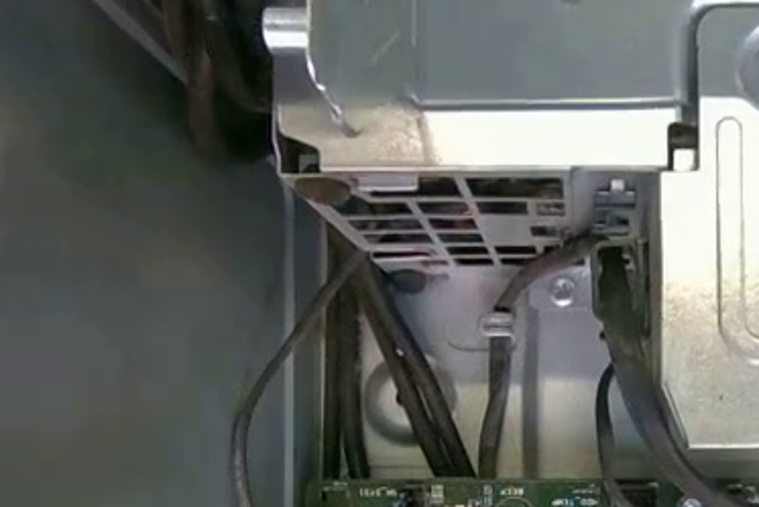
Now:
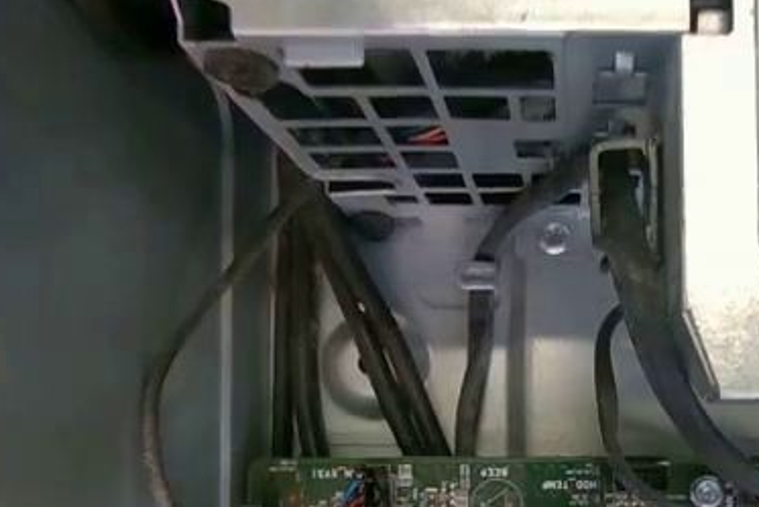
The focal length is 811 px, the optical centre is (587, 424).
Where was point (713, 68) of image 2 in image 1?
[684, 195]
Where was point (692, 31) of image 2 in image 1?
[669, 166]
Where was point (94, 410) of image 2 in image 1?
[202, 449]
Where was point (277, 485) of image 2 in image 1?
[330, 502]
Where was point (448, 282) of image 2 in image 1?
[472, 328]
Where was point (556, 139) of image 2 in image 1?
[564, 226]
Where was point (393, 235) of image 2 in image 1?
[425, 288]
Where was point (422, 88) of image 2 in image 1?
[459, 197]
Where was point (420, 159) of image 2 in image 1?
[452, 237]
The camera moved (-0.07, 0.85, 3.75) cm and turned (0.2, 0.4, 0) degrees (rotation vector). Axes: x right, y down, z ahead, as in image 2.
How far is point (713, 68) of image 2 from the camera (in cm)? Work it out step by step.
Same point in image 1: (684, 195)
Lens distortion: small
Without the rotation = (684, 195) rotated by (-0.2, -0.4, 0) degrees = (678, 198)
Disparity in y = 198 - 68 = 130 px
Pixels from centre = 198 - 424 = -226 px
Depth = (focal length × move down - pixels from centre × move ahead) / disparity = (811 × 0.85 - (-226) × 3.75) / 130 = (689.35 - (-847.5)) / 130 = 1536.85 / 130 = 11.8 cm
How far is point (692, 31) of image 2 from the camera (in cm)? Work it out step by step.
Same point in image 1: (669, 166)
Lens distortion: small
Without the rotation = (669, 166) rotated by (-0.2, -0.4, 0) degrees = (663, 169)
Disparity in y = 169 - 31 = 138 px
Pixels from centre = 169 - 424 = -255 px
Depth = (focal length × move down - pixels from centre × move ahead) / disparity = (811 × 0.85 - (-255) × 3.75) / 138 = (689.35 - (-956.25)) / 138 = 1645.6 / 138 = 11.9 cm
